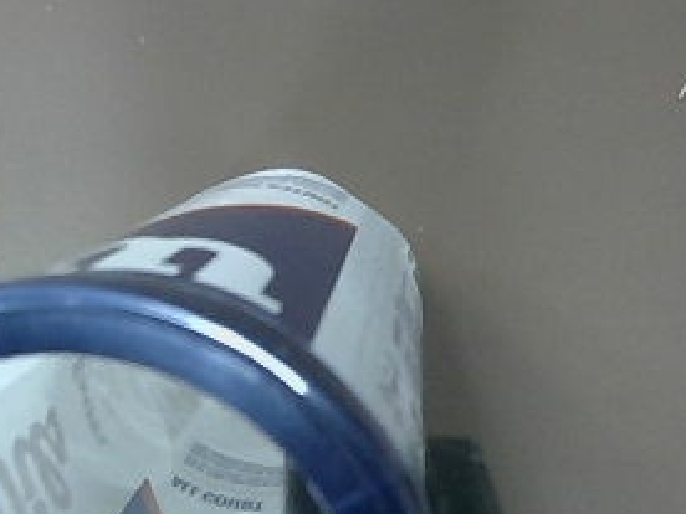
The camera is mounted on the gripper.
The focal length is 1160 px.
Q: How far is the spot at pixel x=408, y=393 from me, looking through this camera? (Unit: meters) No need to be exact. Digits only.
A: 0.18
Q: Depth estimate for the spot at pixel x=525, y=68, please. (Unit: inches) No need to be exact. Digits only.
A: 13
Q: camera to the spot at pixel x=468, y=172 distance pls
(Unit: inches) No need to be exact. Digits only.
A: 13
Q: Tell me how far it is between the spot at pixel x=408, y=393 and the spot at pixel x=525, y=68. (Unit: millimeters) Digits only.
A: 172
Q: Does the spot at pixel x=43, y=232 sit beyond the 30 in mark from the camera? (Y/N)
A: N
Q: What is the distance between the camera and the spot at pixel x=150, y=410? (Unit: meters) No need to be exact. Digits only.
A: 0.22
